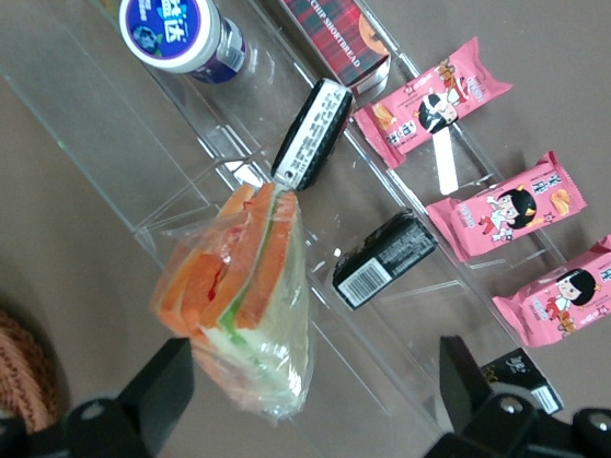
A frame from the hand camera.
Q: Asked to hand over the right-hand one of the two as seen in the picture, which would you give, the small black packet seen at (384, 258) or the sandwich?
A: the small black packet
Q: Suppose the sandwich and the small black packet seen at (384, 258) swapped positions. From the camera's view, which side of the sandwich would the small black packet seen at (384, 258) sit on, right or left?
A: left
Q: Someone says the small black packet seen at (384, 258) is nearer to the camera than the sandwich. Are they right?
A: no
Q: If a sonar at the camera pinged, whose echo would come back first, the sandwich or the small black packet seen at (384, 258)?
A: the sandwich
